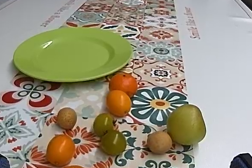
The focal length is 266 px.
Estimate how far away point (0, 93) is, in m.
0.393
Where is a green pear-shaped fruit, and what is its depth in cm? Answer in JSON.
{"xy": [186, 124], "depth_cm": 28.7}
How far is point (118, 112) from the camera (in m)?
0.343
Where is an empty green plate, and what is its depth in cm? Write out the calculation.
Position in the image: (72, 54)
Edge pixels: (13, 54), (132, 54)
Apparent size = 132 - 13 = 119 px
Actual size: about 22.1 cm
Distance = focal length * actual size / apparent size = 266 * 22.1 / 119 = 49.4 cm
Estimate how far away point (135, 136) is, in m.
0.325
